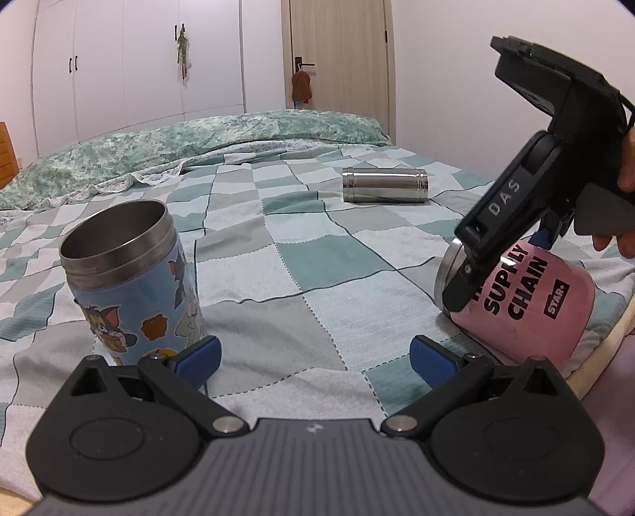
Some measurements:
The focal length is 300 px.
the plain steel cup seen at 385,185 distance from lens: 0.46 meters
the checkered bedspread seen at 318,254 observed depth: 0.32 meters
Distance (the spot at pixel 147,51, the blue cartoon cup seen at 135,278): 2.11 meters
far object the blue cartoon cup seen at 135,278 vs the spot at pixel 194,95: the spot at pixel 194,95
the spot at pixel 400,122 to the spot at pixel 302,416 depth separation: 1.95 meters
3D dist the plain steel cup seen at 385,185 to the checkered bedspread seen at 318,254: 0.22 meters
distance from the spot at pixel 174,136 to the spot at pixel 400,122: 1.84 meters
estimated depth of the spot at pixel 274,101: 1.80 meters
